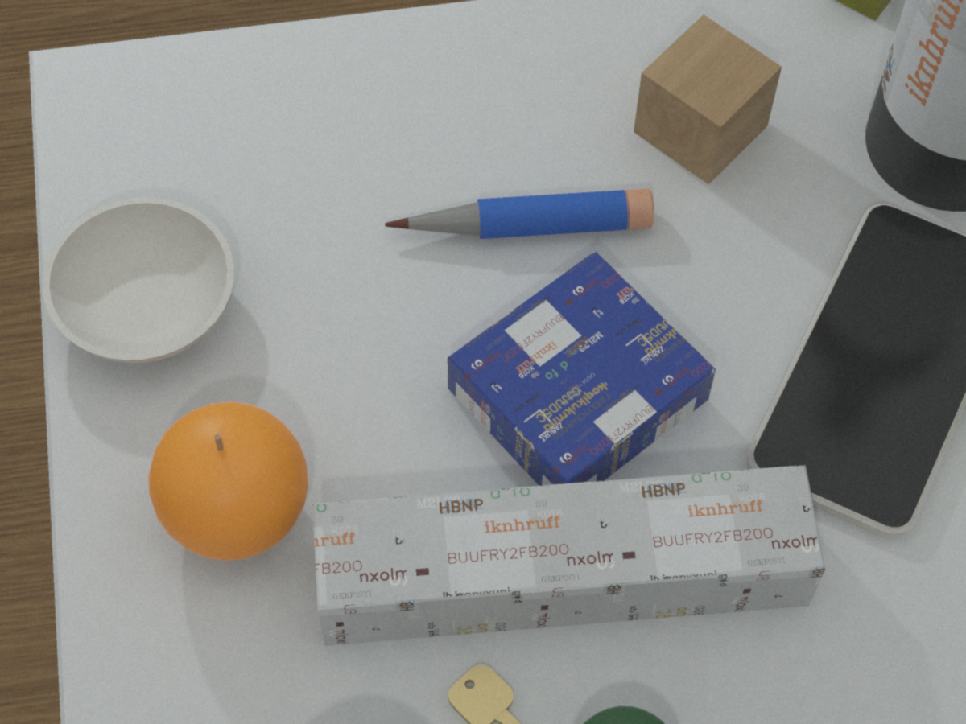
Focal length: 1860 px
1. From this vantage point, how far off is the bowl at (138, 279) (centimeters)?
82.0 cm
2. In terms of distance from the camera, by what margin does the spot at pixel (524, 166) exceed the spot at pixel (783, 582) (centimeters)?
12.9 cm
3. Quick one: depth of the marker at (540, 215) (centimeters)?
82.3 cm
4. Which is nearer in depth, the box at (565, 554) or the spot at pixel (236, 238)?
the box at (565, 554)
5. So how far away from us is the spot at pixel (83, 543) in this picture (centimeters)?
76.3 cm
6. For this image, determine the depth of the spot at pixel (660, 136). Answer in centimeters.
85.2 cm
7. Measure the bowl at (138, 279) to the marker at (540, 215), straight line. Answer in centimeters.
18.0 cm
